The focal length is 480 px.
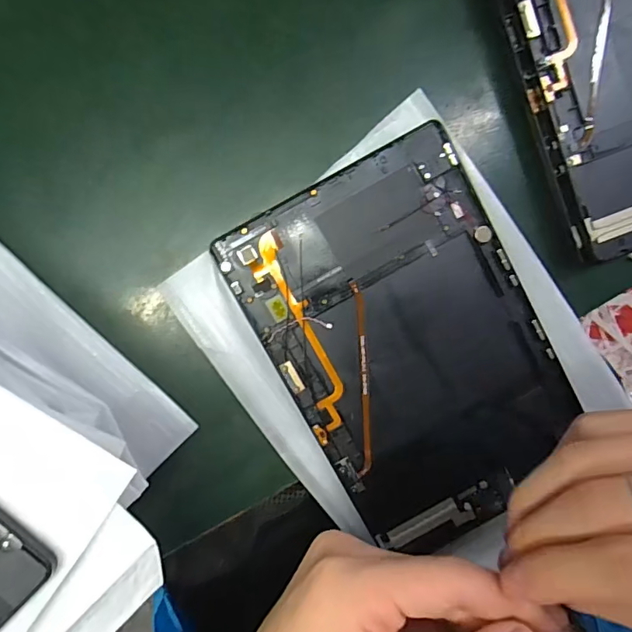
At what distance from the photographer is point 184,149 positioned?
28.5 centimetres

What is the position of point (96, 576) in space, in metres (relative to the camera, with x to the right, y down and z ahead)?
(-0.090, 0.107, 0.198)

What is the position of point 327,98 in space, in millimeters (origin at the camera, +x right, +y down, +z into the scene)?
(7, -130, 287)

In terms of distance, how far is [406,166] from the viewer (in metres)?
0.284

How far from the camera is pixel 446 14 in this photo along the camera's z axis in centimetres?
27.8

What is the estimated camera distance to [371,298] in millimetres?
292

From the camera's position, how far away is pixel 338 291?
29.1 centimetres

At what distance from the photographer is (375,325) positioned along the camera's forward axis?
29.4 cm

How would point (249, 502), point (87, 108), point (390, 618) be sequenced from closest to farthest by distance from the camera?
point (390, 618) < point (87, 108) < point (249, 502)

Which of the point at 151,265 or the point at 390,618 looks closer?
the point at 390,618

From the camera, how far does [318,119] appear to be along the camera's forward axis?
289mm

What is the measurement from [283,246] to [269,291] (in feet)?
0.091

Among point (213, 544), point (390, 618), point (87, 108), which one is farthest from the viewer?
point (213, 544)

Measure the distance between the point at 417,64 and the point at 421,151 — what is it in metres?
0.053

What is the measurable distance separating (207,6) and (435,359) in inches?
9.58

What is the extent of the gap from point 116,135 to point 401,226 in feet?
0.576

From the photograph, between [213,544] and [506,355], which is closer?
[506,355]

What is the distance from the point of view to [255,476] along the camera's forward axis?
0.307 metres

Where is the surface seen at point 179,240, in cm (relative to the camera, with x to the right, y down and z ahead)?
(-8.1, -4.5, 28.7)

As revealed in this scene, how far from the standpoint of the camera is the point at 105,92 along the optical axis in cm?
27.9

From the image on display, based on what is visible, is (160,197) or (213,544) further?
(213,544)

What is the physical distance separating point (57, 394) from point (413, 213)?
0.716 ft

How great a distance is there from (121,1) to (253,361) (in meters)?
0.218
